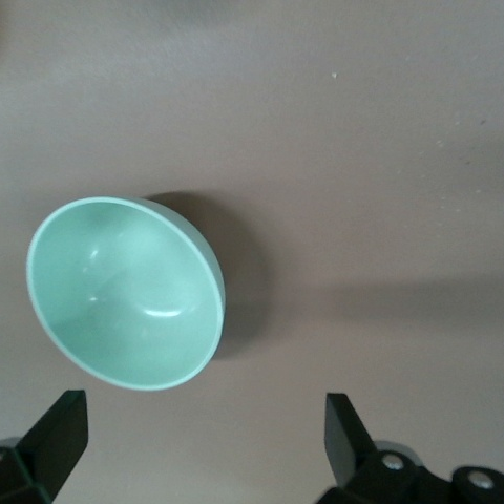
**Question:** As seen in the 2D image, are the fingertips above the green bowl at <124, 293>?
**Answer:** No.

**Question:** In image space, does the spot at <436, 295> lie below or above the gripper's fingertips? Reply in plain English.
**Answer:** The spot at <436, 295> appears above the gripper's fingertips in the image.

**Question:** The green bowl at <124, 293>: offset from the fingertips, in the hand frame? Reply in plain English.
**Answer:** Move 3.0 inches to the left, 0.4 inches up and 6.2 inches forward.

